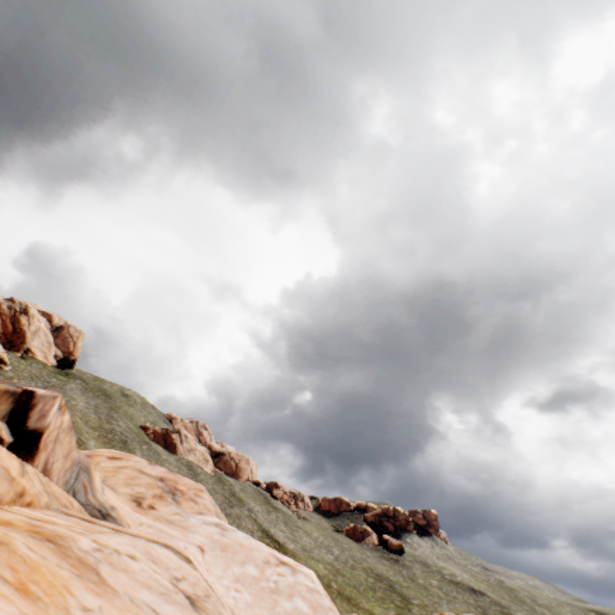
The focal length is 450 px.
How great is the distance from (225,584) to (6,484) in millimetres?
12664

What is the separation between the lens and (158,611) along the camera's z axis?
581 centimetres

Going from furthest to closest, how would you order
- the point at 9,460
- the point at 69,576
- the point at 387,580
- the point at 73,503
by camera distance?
the point at 387,580
the point at 73,503
the point at 9,460
the point at 69,576

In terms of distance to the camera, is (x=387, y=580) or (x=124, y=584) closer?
(x=124, y=584)

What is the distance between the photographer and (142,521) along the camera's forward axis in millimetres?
18181

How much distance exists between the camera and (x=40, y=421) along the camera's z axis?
441 inches

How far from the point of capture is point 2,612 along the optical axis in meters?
3.94

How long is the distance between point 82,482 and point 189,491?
11.0 meters

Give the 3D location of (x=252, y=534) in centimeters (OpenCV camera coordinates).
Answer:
(-871, 3610, 6645)

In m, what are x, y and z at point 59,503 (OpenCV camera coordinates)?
(-5.76, 4.60, 9.65)

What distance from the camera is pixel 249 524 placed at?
69.9 meters

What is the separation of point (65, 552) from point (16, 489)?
8.81ft

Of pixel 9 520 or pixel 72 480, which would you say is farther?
pixel 72 480

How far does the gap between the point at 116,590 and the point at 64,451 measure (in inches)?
344

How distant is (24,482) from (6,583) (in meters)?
4.52

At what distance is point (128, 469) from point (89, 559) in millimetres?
20141

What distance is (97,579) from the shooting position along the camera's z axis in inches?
224

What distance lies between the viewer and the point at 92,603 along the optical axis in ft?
16.5

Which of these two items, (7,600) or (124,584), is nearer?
(7,600)

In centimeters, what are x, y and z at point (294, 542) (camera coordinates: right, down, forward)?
(-220, 3975, 7077)

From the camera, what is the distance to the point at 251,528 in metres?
68.5

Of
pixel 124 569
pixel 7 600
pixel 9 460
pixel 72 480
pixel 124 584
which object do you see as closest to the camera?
pixel 7 600

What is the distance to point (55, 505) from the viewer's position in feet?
30.2
